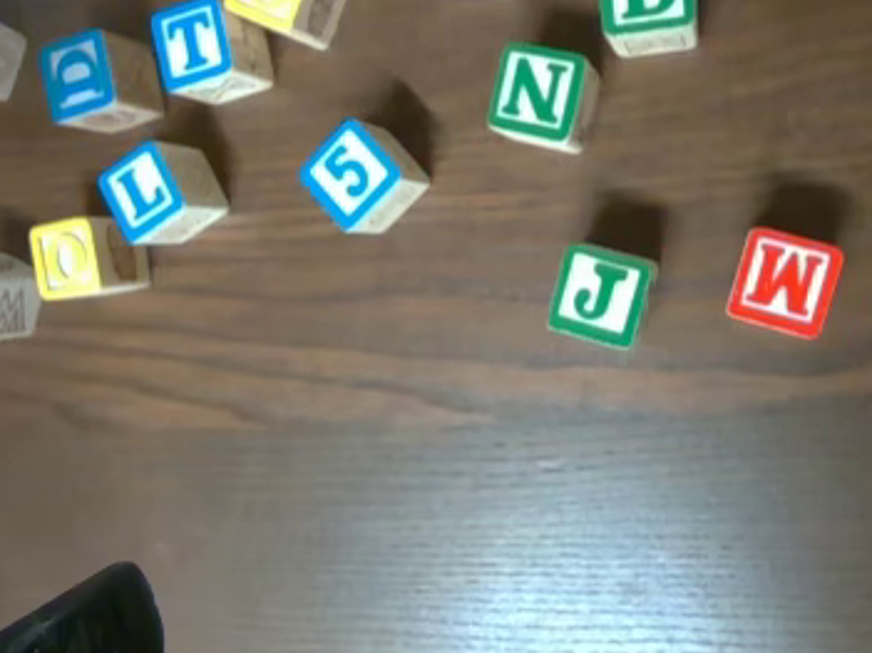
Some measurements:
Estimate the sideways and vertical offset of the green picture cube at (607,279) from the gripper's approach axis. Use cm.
2.1 cm to the right / 3.1 cm down
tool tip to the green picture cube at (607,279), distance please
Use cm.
18.3 cm
